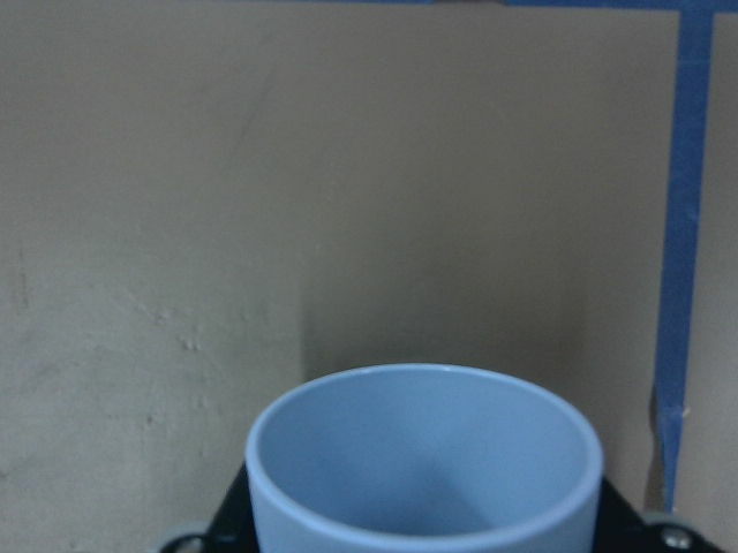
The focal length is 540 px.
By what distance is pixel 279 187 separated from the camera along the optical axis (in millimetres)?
154

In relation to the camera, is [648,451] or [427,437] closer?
[427,437]

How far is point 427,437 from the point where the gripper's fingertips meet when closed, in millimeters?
25

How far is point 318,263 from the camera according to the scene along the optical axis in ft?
0.514

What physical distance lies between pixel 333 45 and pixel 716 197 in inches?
4.71

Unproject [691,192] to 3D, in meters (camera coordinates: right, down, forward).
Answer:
(0.094, -0.025, 0.156)

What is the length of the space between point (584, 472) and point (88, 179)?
14.9cm

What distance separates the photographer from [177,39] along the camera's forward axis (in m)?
0.148

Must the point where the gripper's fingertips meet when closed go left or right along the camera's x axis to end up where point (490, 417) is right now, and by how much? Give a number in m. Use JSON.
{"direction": "right", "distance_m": 0.019}

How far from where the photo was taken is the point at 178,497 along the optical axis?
0.164 metres

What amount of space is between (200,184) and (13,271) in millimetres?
60

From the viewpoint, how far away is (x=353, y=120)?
152 millimetres

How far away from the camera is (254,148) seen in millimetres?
152

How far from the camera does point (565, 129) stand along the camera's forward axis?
0.153 metres

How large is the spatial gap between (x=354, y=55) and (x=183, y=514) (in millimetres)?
146

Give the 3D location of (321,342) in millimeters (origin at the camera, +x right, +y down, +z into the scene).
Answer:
(-15, 19, 160)

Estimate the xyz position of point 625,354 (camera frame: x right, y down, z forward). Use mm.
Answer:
(77, 23, 162)

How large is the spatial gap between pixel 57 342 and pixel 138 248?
0.038 metres

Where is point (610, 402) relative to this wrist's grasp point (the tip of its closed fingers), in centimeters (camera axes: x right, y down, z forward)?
(6.1, -2.0, 0.3)

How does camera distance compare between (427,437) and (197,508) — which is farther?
(197,508)

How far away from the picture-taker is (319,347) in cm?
16.0

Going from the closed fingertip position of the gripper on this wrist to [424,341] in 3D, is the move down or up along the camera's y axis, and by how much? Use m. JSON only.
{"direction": "up", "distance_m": 0.039}

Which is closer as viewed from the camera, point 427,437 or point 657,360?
point 427,437

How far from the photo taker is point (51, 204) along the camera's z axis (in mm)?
153

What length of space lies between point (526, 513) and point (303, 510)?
4.9cm
